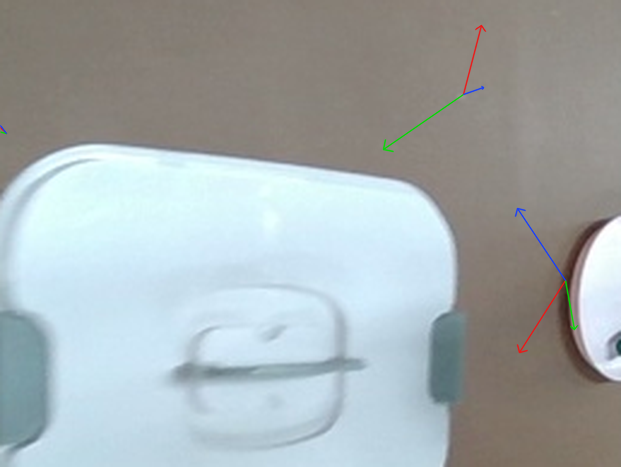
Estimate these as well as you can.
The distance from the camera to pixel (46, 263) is 46.9 centimeters.
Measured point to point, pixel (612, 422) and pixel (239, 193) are 67.3 centimeters apart.
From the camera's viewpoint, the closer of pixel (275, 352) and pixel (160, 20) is pixel (275, 352).
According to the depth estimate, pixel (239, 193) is 54.5 centimeters from the camera.
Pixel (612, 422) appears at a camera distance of 104.2 centimeters.
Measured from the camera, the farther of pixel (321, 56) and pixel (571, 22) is pixel (571, 22).
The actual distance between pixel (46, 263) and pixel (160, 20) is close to 27.5 centimeters.
